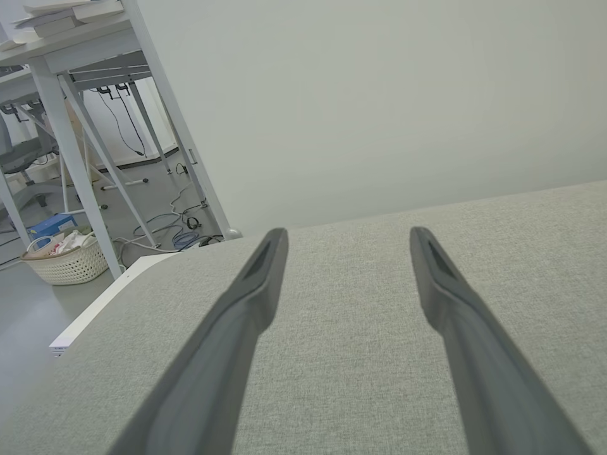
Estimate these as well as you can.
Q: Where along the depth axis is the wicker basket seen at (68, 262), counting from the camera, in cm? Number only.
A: 133.2
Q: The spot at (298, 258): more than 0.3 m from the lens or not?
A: Yes
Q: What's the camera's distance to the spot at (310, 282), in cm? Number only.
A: 34.3
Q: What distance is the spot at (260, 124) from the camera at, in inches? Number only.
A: 25.5
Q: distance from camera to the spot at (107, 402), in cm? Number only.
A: 28.7
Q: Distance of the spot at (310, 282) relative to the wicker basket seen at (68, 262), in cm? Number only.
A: 138.0
